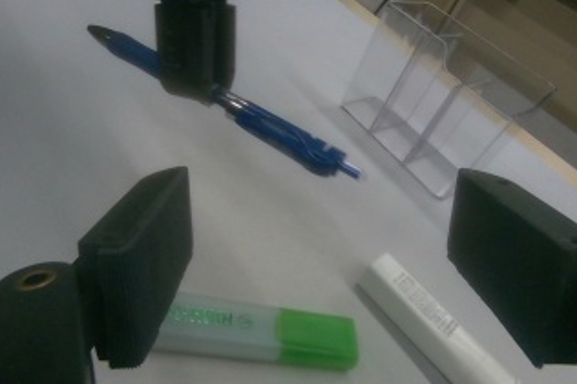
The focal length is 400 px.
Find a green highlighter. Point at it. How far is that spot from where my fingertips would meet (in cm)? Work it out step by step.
Where the fingertips would meet: at (315, 188), depth ~ 11.2 cm
Green highlighter: at (212, 326), depth ~ 17.5 cm
Forward = object depth - fingertip depth = 17.5 - 11.2 = 6.3 cm
Right of the fingertips ~ -4.0 cm
Down from the fingertips ~ 6.5 cm
Distance = sqrt(forward**2 + right**2 + down**2) = sqrt(6.3**2 + (-4.0)**2 + 6.5**2) = 9.9 cm
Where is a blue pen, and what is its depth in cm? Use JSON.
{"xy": [320, 158], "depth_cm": 16.8}
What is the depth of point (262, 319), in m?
0.185
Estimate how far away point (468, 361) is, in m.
0.194
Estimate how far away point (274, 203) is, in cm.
25.9
